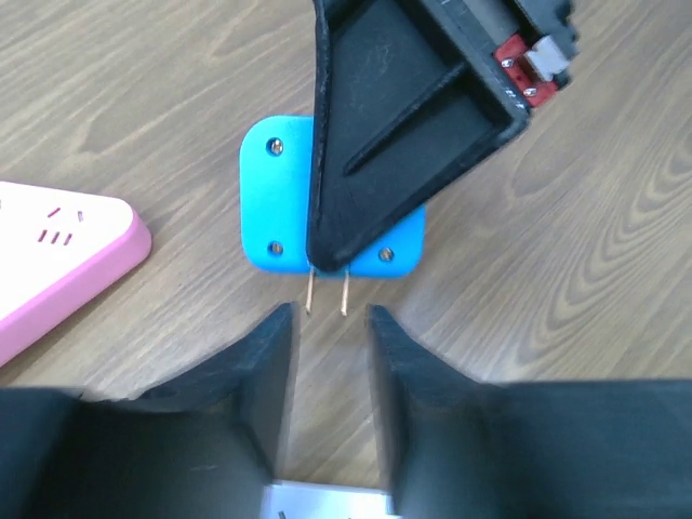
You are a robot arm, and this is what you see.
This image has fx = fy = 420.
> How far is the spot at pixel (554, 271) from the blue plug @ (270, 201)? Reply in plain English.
Straight-line distance, the spot at pixel (554, 271) to the blue plug @ (270, 201): 0.195 meters.
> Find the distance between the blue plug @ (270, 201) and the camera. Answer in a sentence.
Along the camera's viewing axis, the blue plug @ (270, 201) is 0.146 meters out.
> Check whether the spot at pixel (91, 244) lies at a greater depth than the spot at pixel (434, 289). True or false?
False.
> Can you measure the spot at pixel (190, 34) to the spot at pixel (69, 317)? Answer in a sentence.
The distance from the spot at pixel (190, 34) to the spot at pixel (69, 317) is 0.203 meters.
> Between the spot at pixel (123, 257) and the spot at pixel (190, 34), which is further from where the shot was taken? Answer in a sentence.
Of the spot at pixel (190, 34) and the spot at pixel (123, 257), the more remote from the camera is the spot at pixel (190, 34).
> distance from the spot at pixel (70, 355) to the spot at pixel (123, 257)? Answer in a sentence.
The estimated distance from the spot at pixel (123, 257) to the spot at pixel (70, 355) is 0.061 meters.
